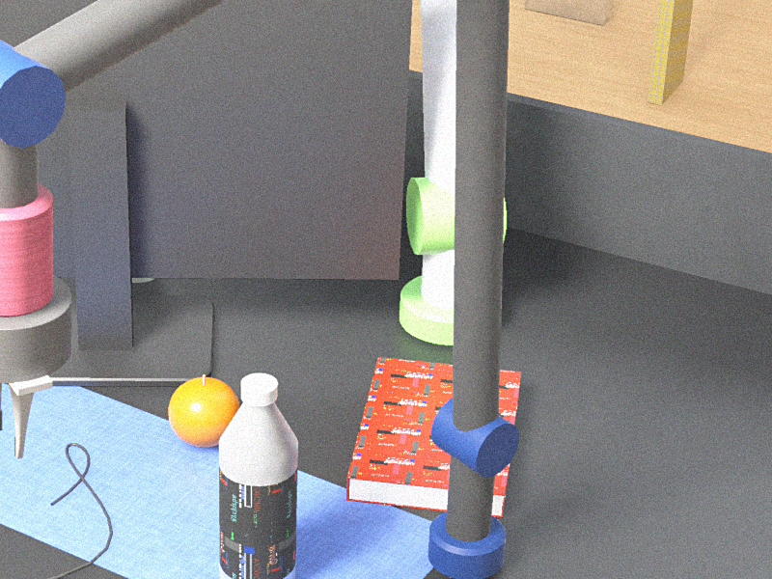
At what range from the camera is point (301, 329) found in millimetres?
2047

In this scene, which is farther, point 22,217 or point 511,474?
point 511,474

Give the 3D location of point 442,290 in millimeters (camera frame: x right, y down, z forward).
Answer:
(59, 2, 2019)

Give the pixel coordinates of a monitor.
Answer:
[221, 170]

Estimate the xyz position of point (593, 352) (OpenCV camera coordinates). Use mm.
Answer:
(220, 67, 2030)

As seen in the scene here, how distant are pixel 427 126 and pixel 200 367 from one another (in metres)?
0.339

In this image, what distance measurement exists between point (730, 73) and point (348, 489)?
3.214m

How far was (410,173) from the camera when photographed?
7.528ft

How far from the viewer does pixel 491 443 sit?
5.318 feet

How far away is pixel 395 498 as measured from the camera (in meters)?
1.779

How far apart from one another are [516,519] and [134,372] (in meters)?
0.431

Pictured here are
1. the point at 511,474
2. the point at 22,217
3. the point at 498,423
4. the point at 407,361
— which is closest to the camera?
the point at 22,217

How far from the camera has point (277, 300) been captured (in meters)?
2.098

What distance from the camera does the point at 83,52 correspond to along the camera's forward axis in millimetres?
1172

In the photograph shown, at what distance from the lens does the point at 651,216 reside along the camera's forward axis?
2.176 metres

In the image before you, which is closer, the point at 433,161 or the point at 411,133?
the point at 433,161

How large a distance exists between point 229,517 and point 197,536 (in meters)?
0.114

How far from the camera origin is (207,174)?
1.911m
